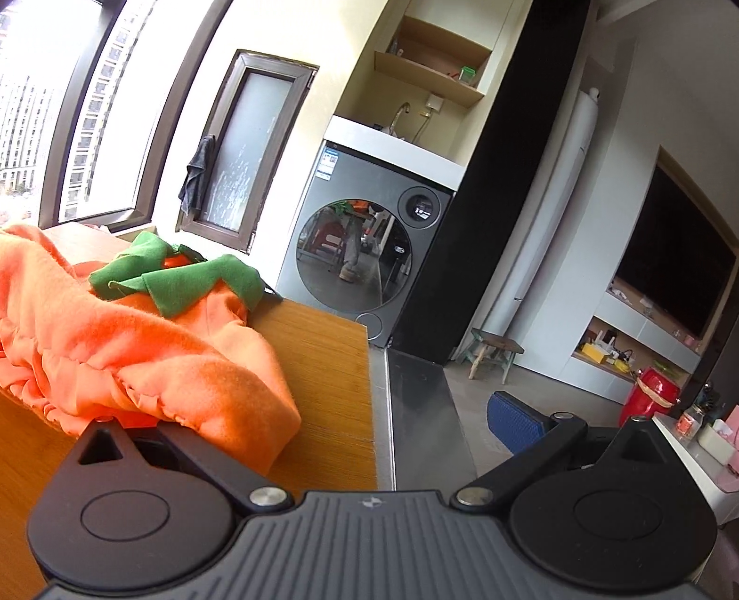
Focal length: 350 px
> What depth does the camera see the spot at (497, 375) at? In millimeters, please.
The camera is 1782 mm from the spot at (497, 375).
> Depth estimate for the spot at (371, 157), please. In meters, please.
1.428 m from the camera.
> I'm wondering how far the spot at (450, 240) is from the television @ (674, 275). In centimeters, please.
That's roughly 182.6 cm.
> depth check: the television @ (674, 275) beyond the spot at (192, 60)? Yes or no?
Yes
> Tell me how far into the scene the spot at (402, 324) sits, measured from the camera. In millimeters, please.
It's roughly 1627 mm from the lens.
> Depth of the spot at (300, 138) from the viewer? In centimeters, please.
About 144.6 cm.
